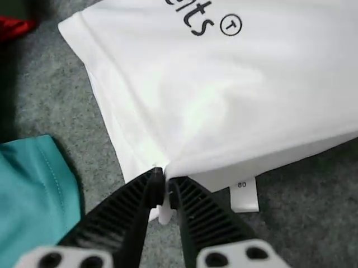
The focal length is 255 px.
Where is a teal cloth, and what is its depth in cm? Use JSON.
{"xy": [33, 184], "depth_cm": 15.7}
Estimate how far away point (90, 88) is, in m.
0.176
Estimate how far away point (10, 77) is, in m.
0.198
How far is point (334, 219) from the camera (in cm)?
12.8
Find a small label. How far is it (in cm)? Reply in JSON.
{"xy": [242, 194], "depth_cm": 13.8}
